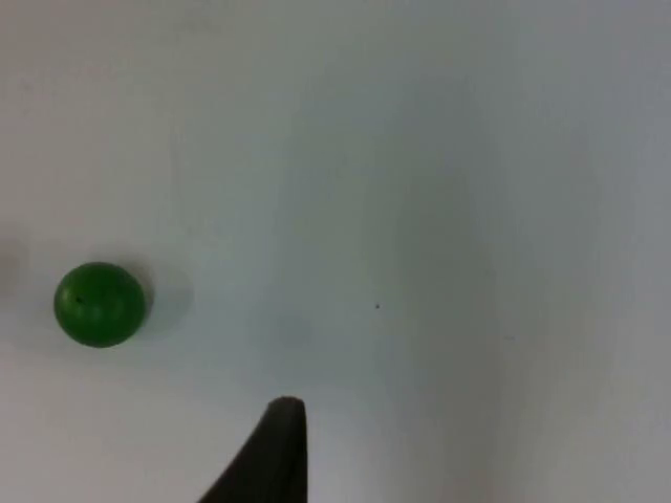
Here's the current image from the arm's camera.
From the camera, how far is pixel column 515, row 16 (inches)?

15.1

Give me the depth of pixel column 658, row 176. Report lengths in inches.

14.3

Pixel column 156, row 471 is how far from the camera (inches)?

13.5

